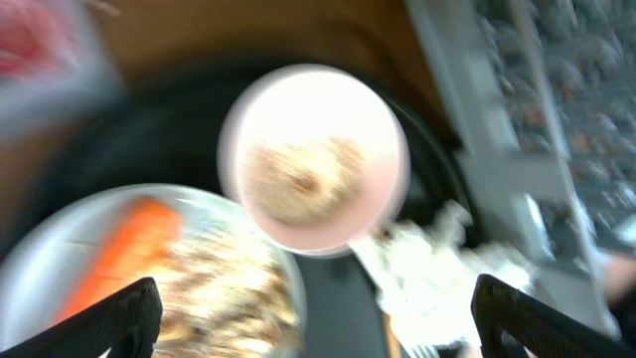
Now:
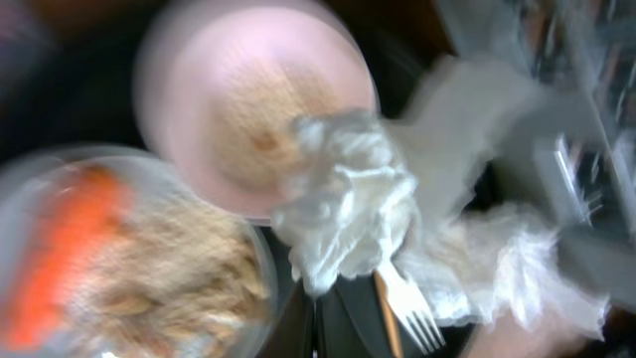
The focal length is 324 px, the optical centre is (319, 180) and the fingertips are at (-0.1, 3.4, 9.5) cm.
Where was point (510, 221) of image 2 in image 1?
[495, 256]
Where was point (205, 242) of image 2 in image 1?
[243, 271]
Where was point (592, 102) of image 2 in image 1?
[564, 166]
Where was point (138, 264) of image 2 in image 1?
[184, 294]
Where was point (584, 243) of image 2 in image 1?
[553, 273]
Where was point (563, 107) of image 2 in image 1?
[536, 172]
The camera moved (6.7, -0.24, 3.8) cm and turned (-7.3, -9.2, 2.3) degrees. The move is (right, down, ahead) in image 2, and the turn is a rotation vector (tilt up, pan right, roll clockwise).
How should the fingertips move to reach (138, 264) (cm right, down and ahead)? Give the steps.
In image 1: (184, 294)
Lens distortion: small
Without the rotation = (184, 294) rotated by (7.3, 9.2, -2.3) degrees = (249, 249)
Shift in x = 249 - 138 = 111 px
Pixels from centre = 249 - 319 = -70 px
Depth = (focal length * move right - pixels from centre * move ahead) / shift = (324 * 6.7 - (-70) * 3.8) / 111 = (2170.8 - (-266)) / 111 = 2436.8 / 111 = 22.0 cm
Right of the camera = (x - centre x) * depth / focal length = (138 - 319) * 22.0 / 324 = -12.3 cm
Down from the camera = (y - centre y) * depth / focal length = (264 - 180) * 22.0 / 324 = 5.7 cm
Offset = (right, down, depth) - fingertips = (-12.3, 5.7, 22.0) - (-0.1, 3.4, 9.5) = (-12.2, 2.3, 12.5) cm
Would the fingertips close on that exact spot? no
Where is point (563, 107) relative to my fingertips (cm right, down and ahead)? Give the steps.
In image 1: (536, 172)
Lens distortion: small
Without the rotation = (536, 172) rotated by (7.3, 9.2, -2.3) degrees = (624, 115)
Shift in x = 624 - 563 = 61 px
Pixels from centre = 624 - 319 = 305 px
Depth = (focal length * move right - pixels from centre * move ahead) / shift = (324 * 6.7 - 305 * 3.8) / 61 = (2170.8 - 1159) / 61 = 1011.8 / 61 = 16.6 cm
Right of the camera ≈ 12.7 cm
Down from the camera ≈ -3.8 cm
Offset = (right, down, depth) - fingertips = (12.7, -3.8, 16.6) - (-0.1, 3.4, 9.5) = (12.8, -7.2, 7.1) cm
Would the fingertips close on that exact spot? no
